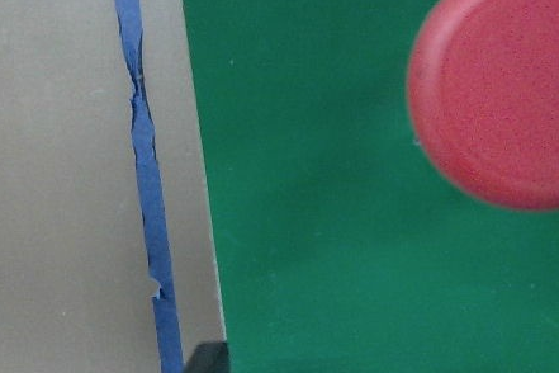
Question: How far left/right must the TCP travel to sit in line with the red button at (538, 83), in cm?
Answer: 2.8 to the right

